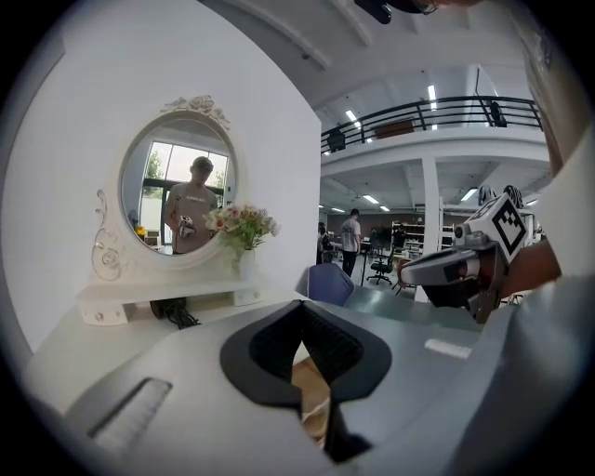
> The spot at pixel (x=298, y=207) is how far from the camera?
0.87m
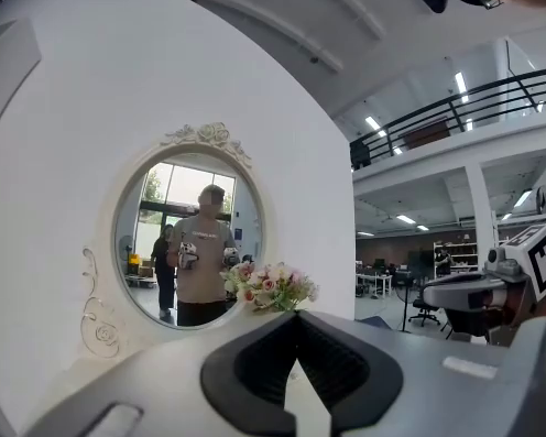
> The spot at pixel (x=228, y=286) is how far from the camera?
0.50m
